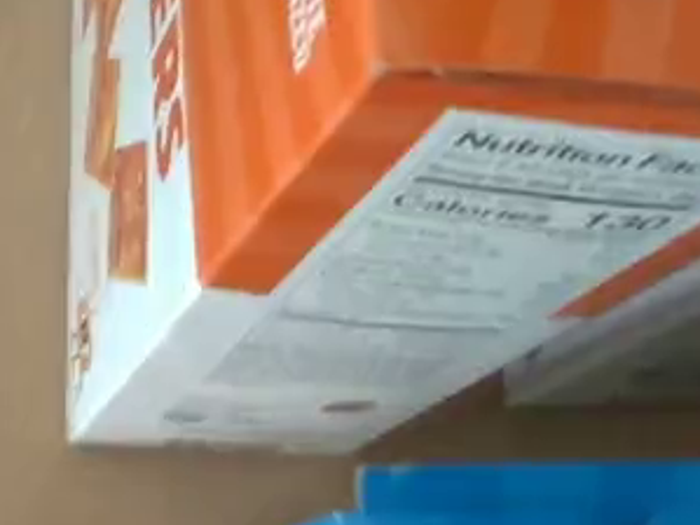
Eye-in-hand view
The camera sees the spot at <64, 205> at a depth of 14 in.
In the real scene, the spot at <696, 280> and the top shelf located at <24, 491> are separated by 6 in, point to point.
Comparing how far the top shelf located at <24, 491> and the spot at <167, 305> are from the camera, the nearer is the spot at <167, 305>.
